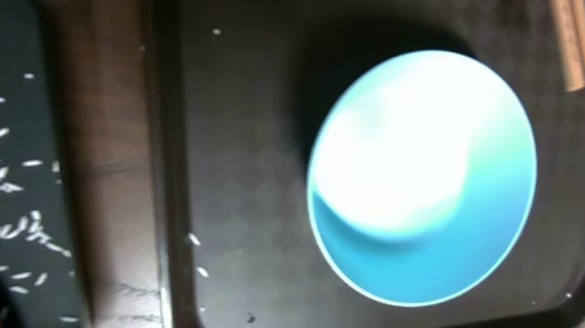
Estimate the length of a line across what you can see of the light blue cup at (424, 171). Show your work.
Physical size ≈ 11.9 cm
Edges: (363, 294), (479, 62)
Size in the image = √((479 - 363)² + (294 - 62)²) = 259 px
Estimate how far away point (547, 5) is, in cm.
25.5
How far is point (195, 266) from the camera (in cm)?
21.7
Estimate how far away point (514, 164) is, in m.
0.223
